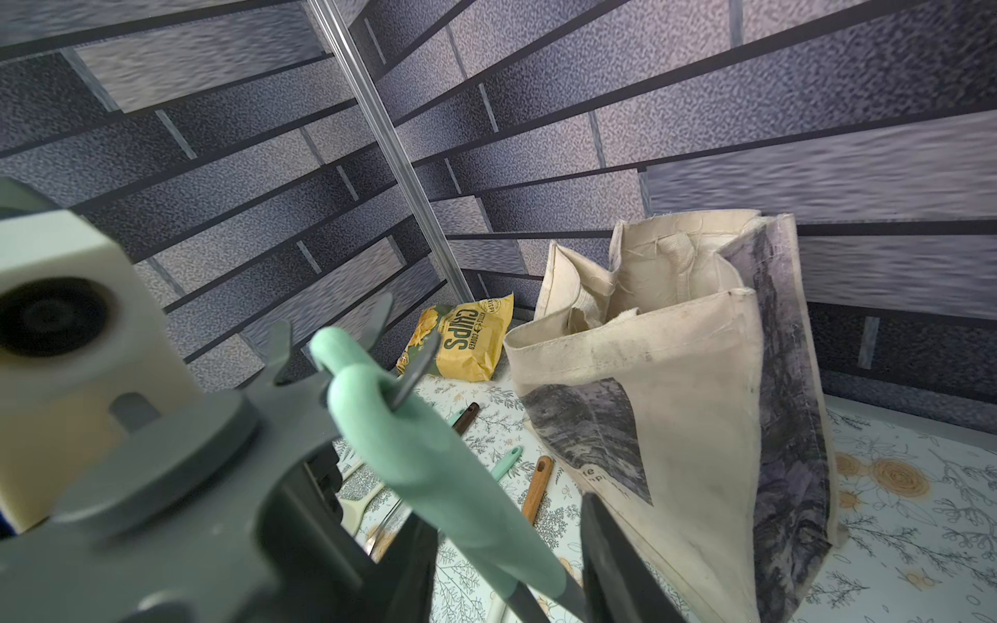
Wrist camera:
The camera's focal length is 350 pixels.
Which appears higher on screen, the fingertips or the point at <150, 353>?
the point at <150, 353>
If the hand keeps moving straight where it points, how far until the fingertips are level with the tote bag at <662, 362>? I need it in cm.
about 13.2 centimetres
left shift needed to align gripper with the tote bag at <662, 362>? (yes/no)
no
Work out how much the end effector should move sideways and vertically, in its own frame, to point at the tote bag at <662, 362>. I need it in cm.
10.4 centimetres right, then 4.2 centimetres down
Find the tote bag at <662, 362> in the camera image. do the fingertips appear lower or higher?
lower
